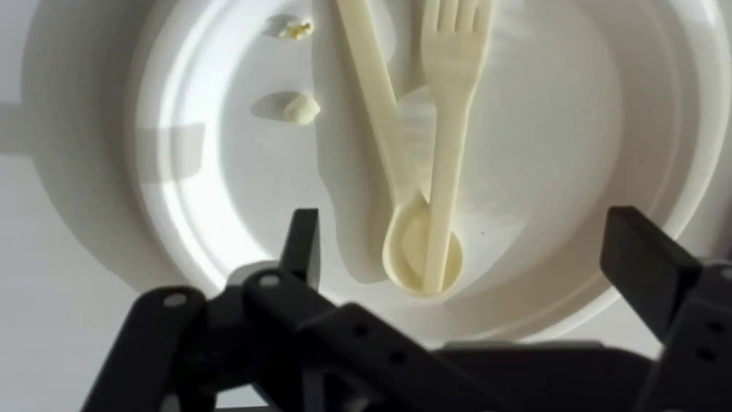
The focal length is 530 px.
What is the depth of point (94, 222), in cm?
23.3
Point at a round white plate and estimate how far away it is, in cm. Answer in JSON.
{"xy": [603, 101], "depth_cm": 20.6}
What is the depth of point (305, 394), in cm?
9.9
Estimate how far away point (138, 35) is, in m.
0.19
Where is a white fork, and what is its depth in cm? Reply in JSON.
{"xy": [458, 1], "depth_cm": 18.2}
